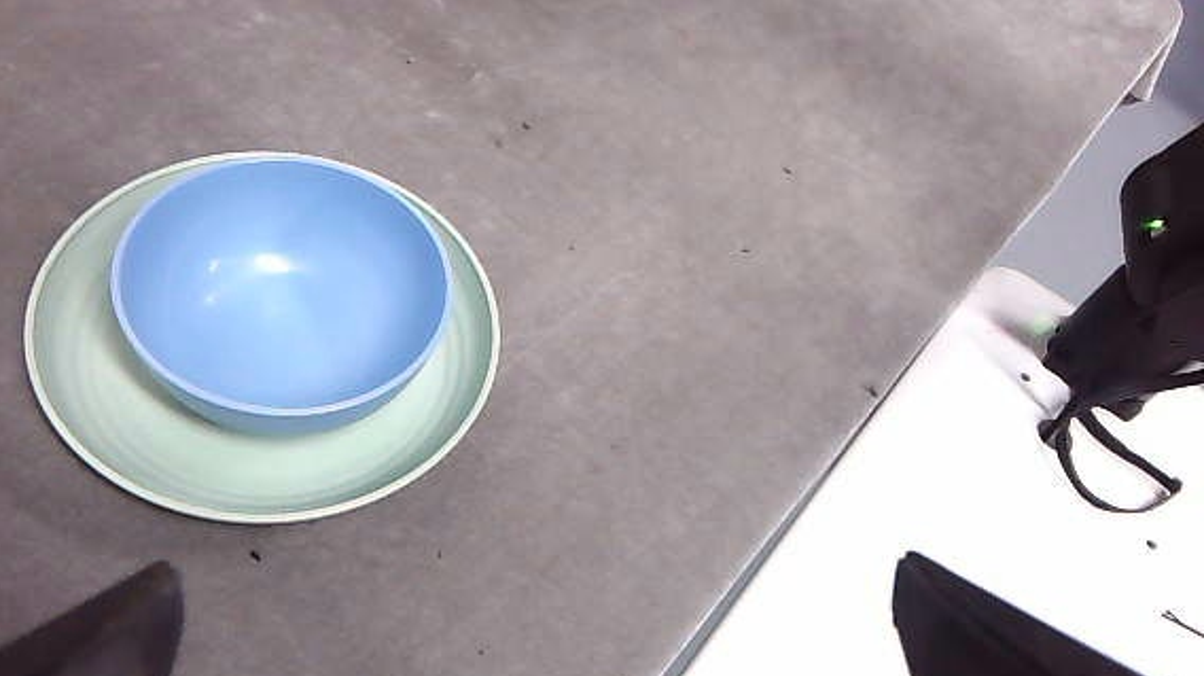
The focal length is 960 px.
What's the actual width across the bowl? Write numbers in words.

Fourteen centimetres.

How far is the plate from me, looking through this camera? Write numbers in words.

Forty-one centimetres.

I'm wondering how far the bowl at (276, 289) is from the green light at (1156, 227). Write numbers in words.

Forty-two centimetres.

